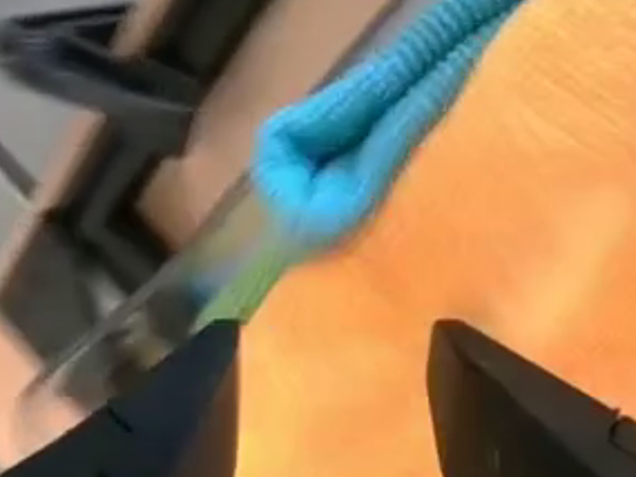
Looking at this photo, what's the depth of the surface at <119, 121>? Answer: approx. 22.2 cm
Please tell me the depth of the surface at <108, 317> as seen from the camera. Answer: approx. 26.2 cm
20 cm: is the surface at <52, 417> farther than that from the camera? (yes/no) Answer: yes
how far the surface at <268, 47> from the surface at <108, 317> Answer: approx. 11.7 cm
